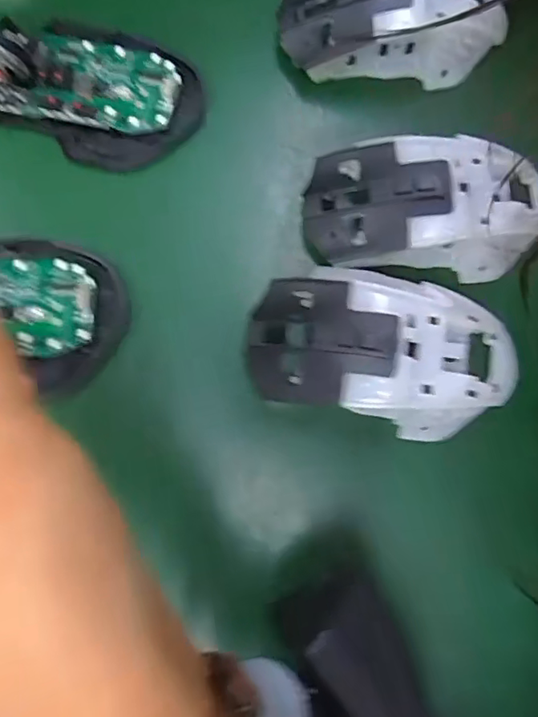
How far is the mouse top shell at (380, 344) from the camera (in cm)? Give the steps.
Edges: (249, 317), (515, 391)
Physical size ~ 11.5 cm
Size in the image = sqrt((515 - 249)**2 + (391 - 317)**2) = 276 px
Focal length ~ 550 px
Distance from the camera = focal length * physical size / size in the image = 550 * 11.5 / 276 = 22.9 cm
